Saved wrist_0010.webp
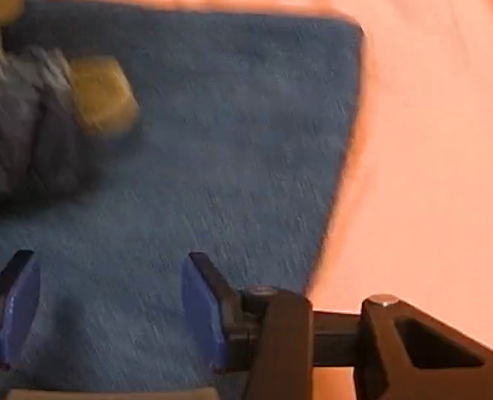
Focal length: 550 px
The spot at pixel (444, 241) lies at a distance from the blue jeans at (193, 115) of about 148 millimeters.
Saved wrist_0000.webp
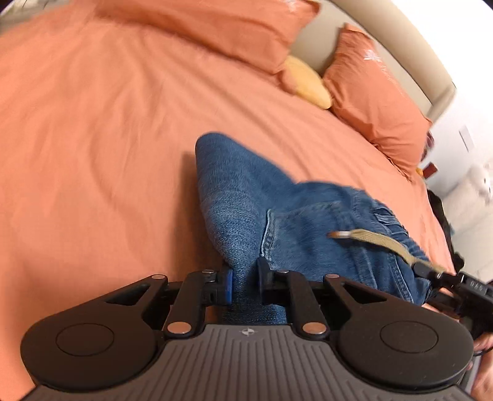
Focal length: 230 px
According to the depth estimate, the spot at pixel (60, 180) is 169 millimeters from the camera.
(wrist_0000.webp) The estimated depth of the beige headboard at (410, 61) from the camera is 777 millimeters.
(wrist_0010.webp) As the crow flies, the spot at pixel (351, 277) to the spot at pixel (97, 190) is 128 millimeters.
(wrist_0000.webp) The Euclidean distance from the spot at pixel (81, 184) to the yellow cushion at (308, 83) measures 729 millimeters.
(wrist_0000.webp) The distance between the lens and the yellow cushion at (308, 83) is 673 millimeters.
